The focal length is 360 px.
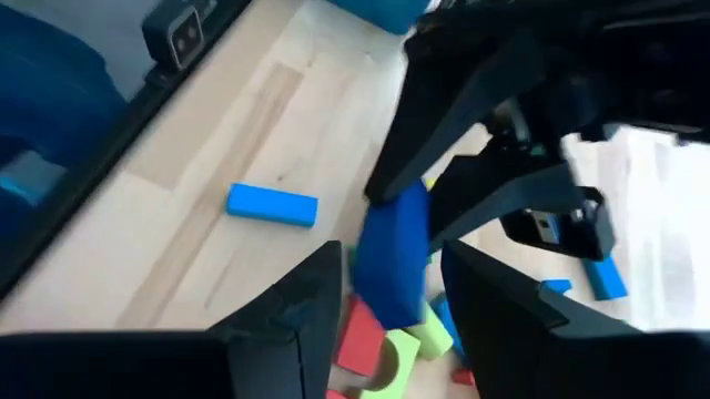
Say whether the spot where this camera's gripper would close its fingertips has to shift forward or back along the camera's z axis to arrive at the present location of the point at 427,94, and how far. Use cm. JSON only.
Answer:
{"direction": "forward", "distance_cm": 3.3}

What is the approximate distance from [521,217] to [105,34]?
1.305 feet

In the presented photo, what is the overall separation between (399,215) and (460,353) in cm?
24.4

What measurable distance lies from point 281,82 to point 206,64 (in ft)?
0.246

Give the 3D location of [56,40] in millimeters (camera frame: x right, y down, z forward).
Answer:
(-274, -146, 328)

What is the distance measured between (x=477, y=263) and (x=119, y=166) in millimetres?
314

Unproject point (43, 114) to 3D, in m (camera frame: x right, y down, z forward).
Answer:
(-0.261, -0.071, 0.300)

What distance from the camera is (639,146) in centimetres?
50.5

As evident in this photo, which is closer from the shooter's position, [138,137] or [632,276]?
[138,137]

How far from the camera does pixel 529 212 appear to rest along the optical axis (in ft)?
0.671

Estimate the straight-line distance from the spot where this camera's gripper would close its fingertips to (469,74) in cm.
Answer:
7.3

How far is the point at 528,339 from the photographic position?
0.061 meters

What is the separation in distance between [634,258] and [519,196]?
378mm

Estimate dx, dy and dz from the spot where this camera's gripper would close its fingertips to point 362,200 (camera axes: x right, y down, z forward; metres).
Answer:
(-0.002, -0.017, 0.240)

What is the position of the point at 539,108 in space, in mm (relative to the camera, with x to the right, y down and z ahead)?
(80, -39, 153)

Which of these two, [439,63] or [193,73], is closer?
[439,63]

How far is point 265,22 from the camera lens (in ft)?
1.326

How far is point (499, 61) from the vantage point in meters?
0.125

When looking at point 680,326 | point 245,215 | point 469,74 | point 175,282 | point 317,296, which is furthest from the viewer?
point 680,326

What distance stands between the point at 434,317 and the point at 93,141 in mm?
320

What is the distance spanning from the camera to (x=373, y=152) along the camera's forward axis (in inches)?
14.77

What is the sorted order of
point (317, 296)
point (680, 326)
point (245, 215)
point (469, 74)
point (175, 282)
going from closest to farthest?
point (317, 296)
point (469, 74)
point (175, 282)
point (245, 215)
point (680, 326)

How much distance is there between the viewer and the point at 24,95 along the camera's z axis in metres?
0.302

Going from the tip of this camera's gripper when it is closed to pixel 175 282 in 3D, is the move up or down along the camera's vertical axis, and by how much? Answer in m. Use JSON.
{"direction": "down", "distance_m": 0.046}

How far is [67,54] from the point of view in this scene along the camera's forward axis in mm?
325

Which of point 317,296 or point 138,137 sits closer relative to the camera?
point 317,296

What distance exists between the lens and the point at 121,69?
0.330m
